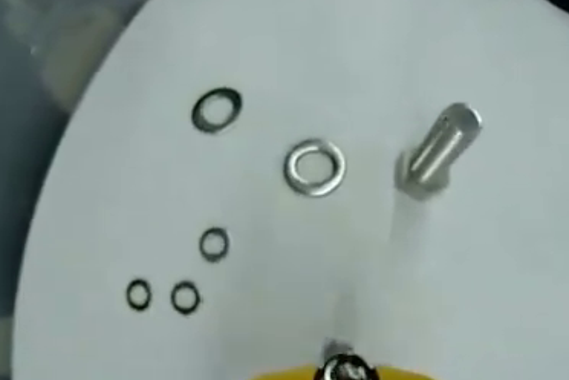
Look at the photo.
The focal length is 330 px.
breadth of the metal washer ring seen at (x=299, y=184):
34 mm
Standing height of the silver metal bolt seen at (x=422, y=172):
67 mm
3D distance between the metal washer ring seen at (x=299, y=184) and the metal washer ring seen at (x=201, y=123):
78 mm
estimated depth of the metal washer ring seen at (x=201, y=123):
187 mm
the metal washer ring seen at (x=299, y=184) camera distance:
179 mm
